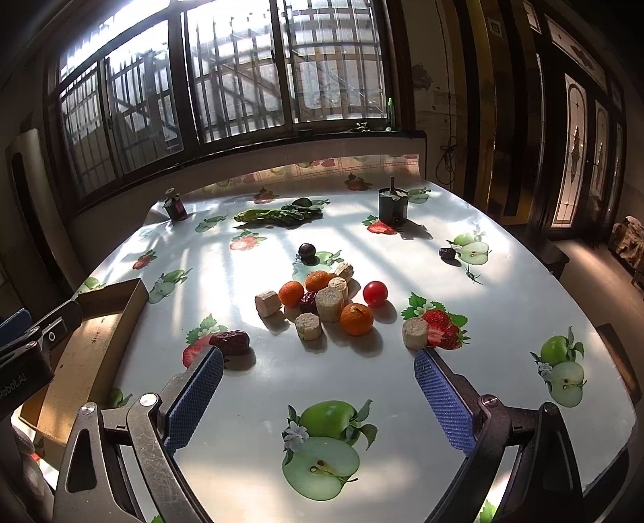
If you slide a sheet of paper down over the printed photo from its top edge, which of the black cylindrical cup or the wrinkled dark red date gets hidden first?
Answer: the black cylindrical cup
To put the glossy white cloth near (503, 282) at the image centre by turning the camera, should the camera turn right or left?
Answer: right
Assuming identical actual sizes, which would cover more pixels: the small dark bottle near (176, 207) or the red cherry tomato near (375, 293)?
Answer: the red cherry tomato
Sorting items by how far they are from the camera, farthest first, does the dark round plum come after the wrinkled dark red date?
Answer: no
A speaker who always confuses left and right asks for 'the right one' of the wrinkled dark red date and the red cherry tomato near (375, 293) in this picture. Which do they actually want, the red cherry tomato near (375, 293) or the wrinkled dark red date?
Answer: the wrinkled dark red date
For a narrow frame that holds only half the photo, right or left, which half should go in so the small dark bottle near (176, 207) is included?
Answer: left
